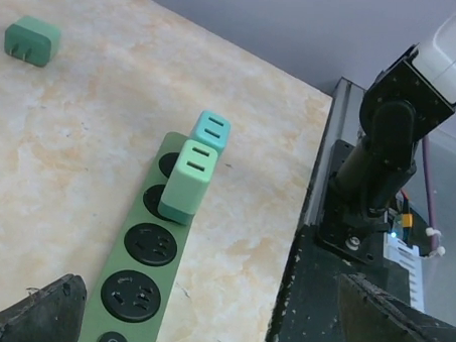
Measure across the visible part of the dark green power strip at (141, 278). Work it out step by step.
Actual span ≈ 4.4 cm
Edges: (103, 267), (171, 288)
Span in the image = √((171 − 103)² + (288 − 267)²) = 71 px
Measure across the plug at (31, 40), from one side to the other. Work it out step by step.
Actual span ≈ 4.3 cm
Edges: (24, 60), (39, 20)
Span in the image = √((39 − 24)² + (60 − 20)²) = 43 px
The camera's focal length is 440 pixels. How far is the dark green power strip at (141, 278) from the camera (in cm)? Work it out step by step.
Depth = focal length × actual span / span in the image = 440 × 4.4 / 71 = 27.3 cm
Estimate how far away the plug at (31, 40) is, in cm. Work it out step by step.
Depth = focal length × actual span / span in the image = 440 × 4.3 / 43 = 44.0 cm
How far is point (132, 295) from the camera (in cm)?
26.4
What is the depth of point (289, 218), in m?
0.421
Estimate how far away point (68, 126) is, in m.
0.391
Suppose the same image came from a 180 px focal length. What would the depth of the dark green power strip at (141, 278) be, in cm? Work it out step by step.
Depth = focal length × actual span / span in the image = 180 × 4.4 / 71 = 11.2 cm
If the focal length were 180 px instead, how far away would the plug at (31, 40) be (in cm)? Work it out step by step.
Depth = focal length × actual span / span in the image = 180 × 4.3 / 43 = 18.0 cm
